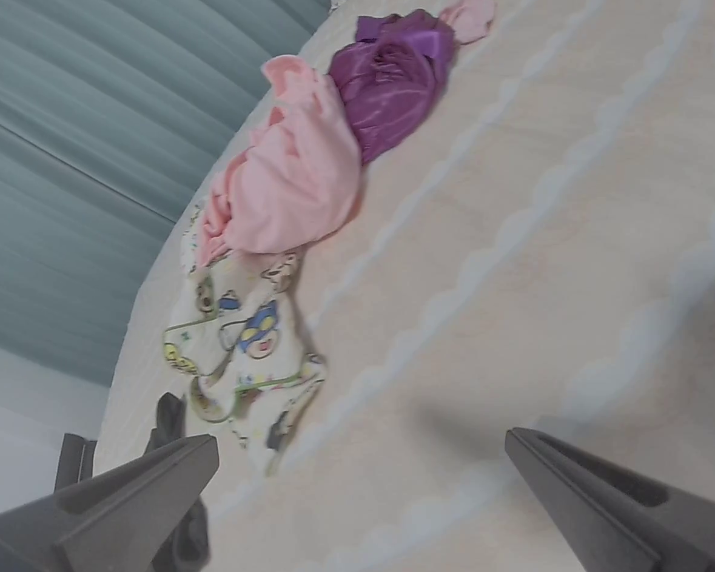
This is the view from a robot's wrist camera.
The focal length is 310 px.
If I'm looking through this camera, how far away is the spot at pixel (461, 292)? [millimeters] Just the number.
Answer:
152
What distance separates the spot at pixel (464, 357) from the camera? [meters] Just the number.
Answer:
0.136
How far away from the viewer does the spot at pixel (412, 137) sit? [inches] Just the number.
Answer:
9.3
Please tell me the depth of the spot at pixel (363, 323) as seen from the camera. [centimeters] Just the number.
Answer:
19.4
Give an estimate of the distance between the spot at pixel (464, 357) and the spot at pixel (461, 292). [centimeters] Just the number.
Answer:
3.3
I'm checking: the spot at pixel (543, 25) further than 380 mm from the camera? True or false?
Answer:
False
